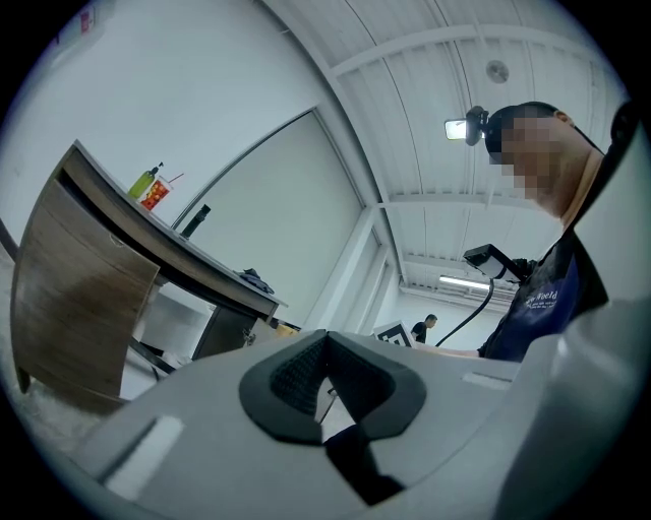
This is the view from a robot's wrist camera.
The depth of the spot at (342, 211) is 202.8 centimeters.
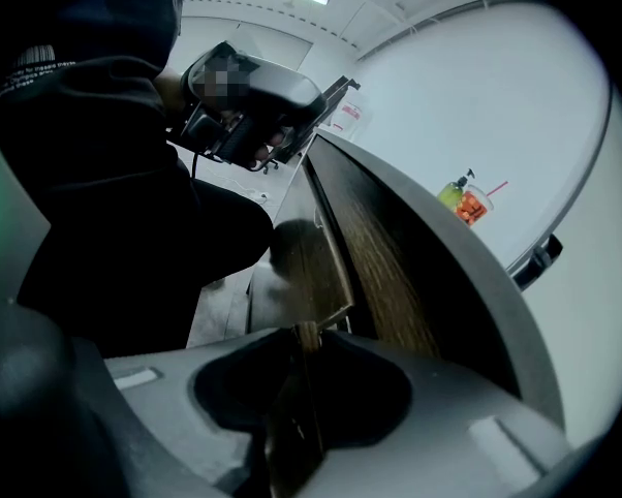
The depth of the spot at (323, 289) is 15.3 centimeters.
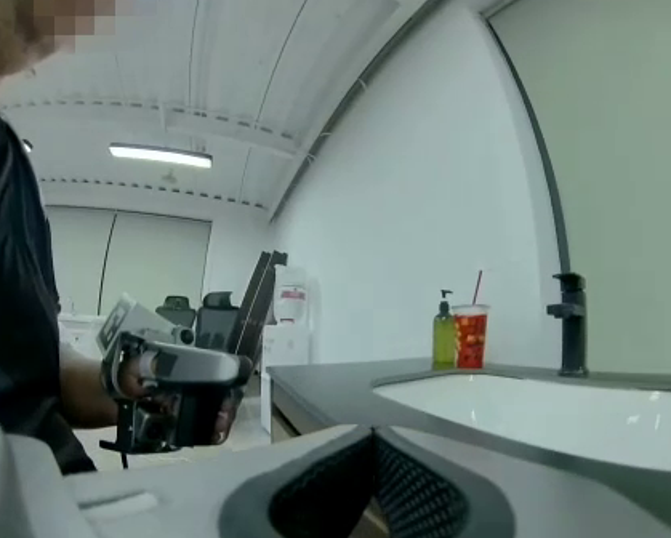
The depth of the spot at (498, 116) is 68.0 centimeters.
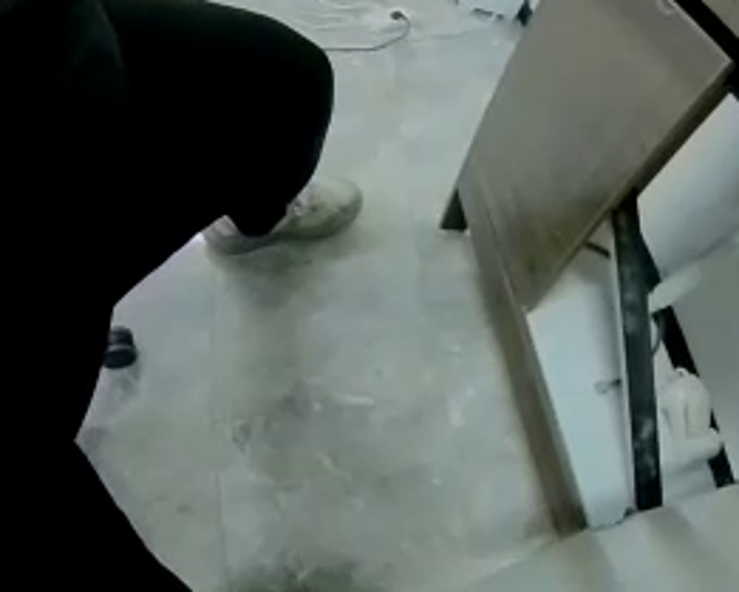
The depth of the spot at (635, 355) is 49.9 centimeters.
